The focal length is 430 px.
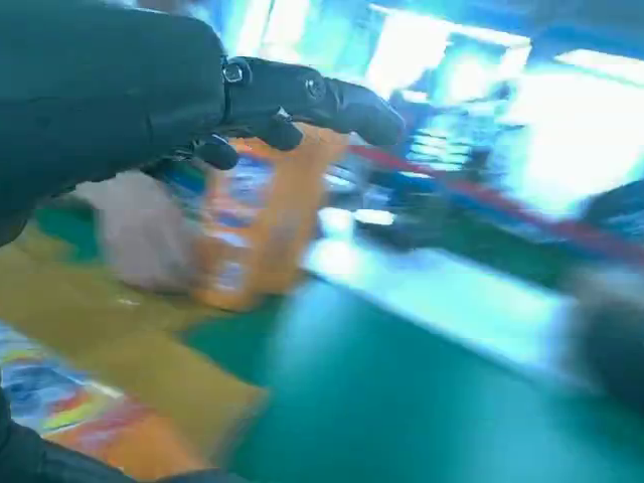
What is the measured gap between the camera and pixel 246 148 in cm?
45.7

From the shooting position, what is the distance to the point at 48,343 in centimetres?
34.8

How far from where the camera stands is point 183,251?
0.48 metres

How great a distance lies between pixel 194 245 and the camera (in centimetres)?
48.6

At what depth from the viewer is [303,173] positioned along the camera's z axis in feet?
1.65

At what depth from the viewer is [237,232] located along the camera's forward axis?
0.48 meters

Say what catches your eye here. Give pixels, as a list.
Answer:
- standing bottles [264,216]
